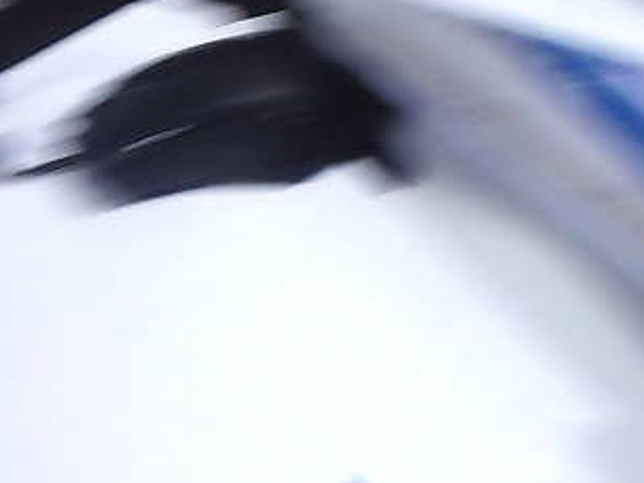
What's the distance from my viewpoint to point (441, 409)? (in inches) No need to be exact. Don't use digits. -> Ten inches.
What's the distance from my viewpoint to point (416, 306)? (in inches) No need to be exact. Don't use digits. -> Eleven inches.
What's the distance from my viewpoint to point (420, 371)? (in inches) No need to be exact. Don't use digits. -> Eleven inches.
